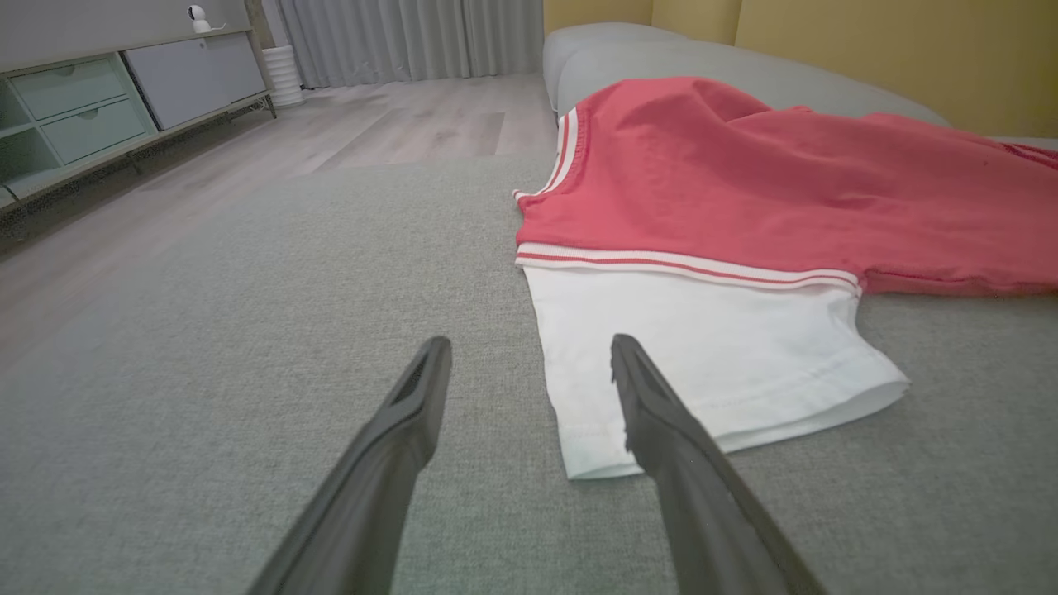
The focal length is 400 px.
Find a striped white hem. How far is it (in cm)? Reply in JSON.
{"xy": [538, 254], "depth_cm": 22.5}
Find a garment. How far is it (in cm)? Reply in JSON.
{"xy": [725, 211], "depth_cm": 23.8}
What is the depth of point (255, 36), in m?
2.285
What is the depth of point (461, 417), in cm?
16.0
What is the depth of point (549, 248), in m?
0.227
